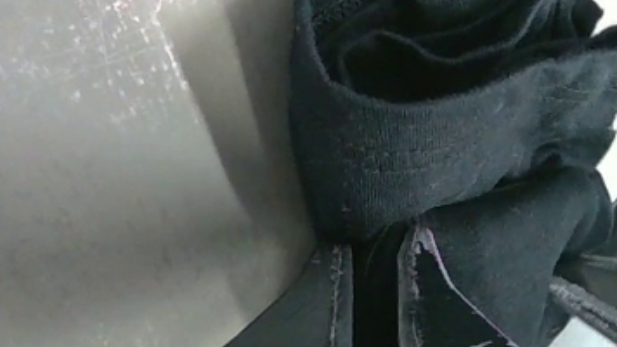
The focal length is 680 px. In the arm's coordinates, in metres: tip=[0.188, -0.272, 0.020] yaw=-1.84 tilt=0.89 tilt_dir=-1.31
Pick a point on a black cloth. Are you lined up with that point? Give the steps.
Black cloth: pixel (460, 99)
Going straight down, the gripper lands at: (338, 222)
Error right in the image ≈ 0.004 m
Error up in the image ≈ 0.037 m
Image right, in the arm's axes = (cos(yaw), sin(yaw)) = (cos(-1.84), sin(-1.84)) = (-0.266, -0.964)
Image up, in the arm's axes = (-sin(yaw), cos(yaw)) = (0.964, -0.266)
Move = error right · image right + error up · image up = 0.004 · (-0.266, -0.964) + 0.037 · (0.964, -0.266) = (0.035, -0.014) m
New position = tip + move = (0.188, -0.272) + (0.035, -0.014) = (0.223, -0.286) m
Length of the move = √(0.035² + (-0.014)²) = 0.038 m
Lined up (within 0.02 m)? 0.038 ≥ 0.02, so no
